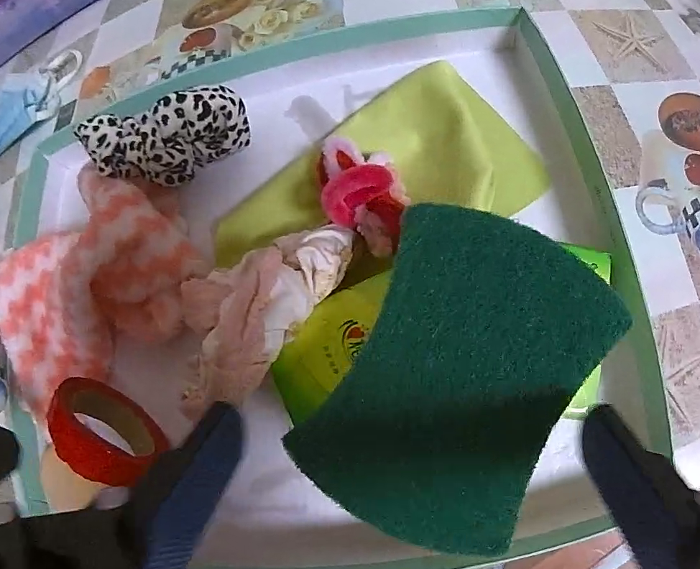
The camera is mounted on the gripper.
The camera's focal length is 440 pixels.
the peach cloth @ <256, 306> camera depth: 0.137 meters
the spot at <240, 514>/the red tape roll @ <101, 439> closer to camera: The red tape roll @ <101, 439>
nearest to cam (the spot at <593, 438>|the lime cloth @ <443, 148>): The spot at <593, 438>
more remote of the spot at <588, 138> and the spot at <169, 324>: The spot at <169, 324>
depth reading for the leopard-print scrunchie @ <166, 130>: 0.169 meters
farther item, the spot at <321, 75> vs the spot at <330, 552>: The spot at <321, 75>
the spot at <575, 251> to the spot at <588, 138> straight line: 0.049 meters
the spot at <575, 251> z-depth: 0.146 meters
